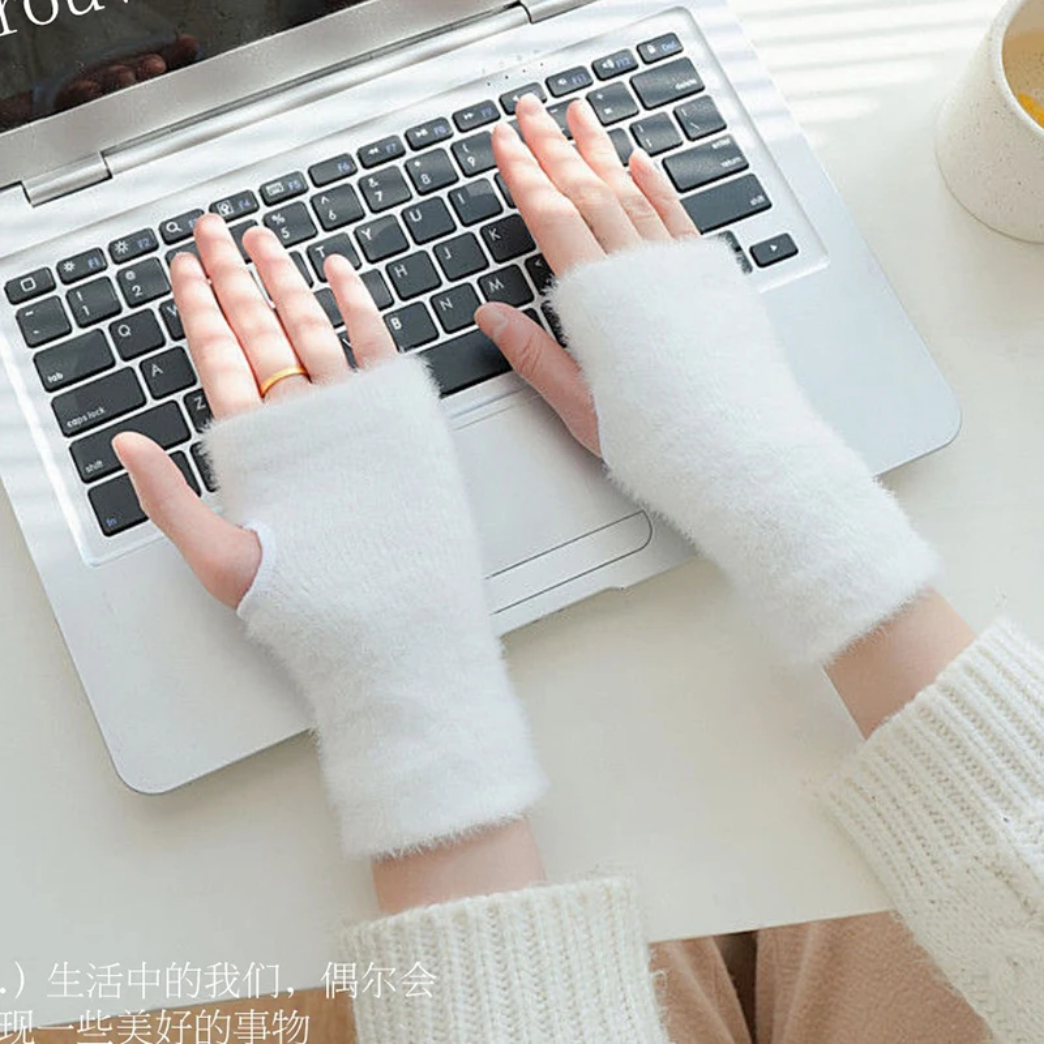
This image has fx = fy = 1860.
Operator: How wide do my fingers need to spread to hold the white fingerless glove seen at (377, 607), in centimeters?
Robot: About 7.9 cm.
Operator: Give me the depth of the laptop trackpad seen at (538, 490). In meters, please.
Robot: About 0.667 m.
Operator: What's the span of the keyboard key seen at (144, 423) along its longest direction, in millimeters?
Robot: About 41 mm.
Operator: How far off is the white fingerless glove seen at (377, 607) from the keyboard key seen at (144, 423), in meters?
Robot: About 0.112 m.
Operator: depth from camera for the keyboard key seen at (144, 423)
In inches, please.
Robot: About 26.1 in.
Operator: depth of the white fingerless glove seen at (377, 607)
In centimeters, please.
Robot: About 63.3 cm.
